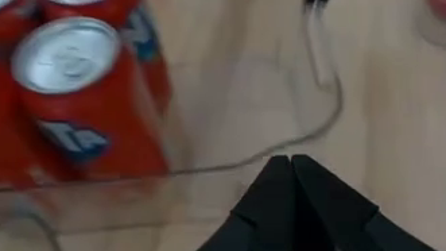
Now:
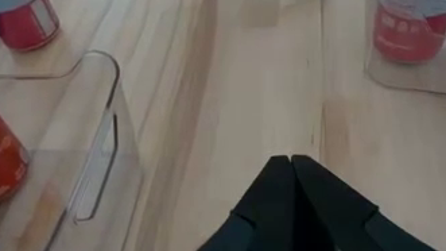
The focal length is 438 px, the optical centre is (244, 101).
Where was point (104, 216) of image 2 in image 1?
hidden
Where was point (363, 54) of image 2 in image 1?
[411, 8]
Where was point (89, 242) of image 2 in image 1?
hidden
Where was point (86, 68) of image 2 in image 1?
out of view
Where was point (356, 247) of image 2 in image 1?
on the gripper
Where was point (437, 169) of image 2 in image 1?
out of view
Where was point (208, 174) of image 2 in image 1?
[246, 117]
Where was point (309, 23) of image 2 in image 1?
out of view
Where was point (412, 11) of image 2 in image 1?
out of view
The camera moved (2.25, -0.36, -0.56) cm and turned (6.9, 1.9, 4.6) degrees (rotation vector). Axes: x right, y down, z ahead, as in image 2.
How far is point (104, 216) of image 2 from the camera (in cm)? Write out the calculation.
Same point in image 1: hidden, so can't triangulate
Depth ≈ 34.1 cm
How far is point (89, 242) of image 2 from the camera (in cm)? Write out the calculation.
Same point in image 1: hidden, so can't triangulate
Depth ≈ 32.8 cm
